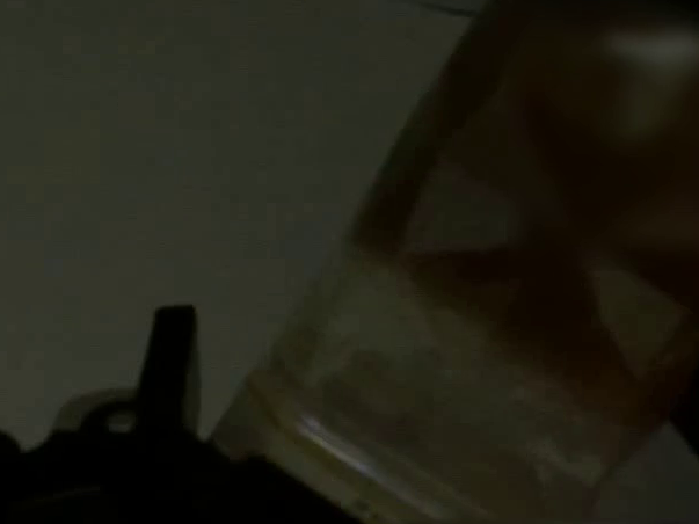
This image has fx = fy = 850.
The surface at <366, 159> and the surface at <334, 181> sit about 0.6 in from each other.
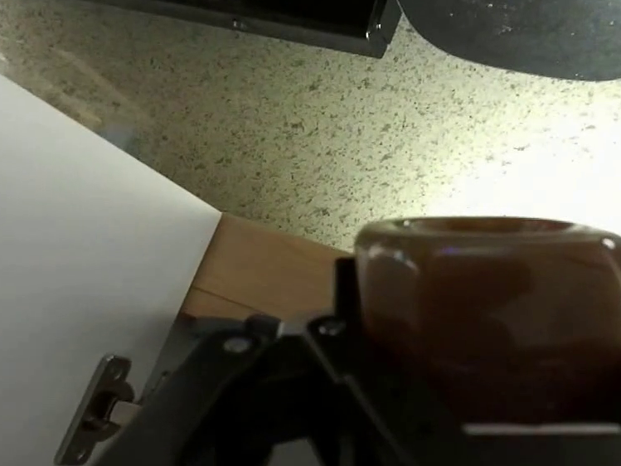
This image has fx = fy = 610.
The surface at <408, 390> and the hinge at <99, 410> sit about 12.1 in from each other.
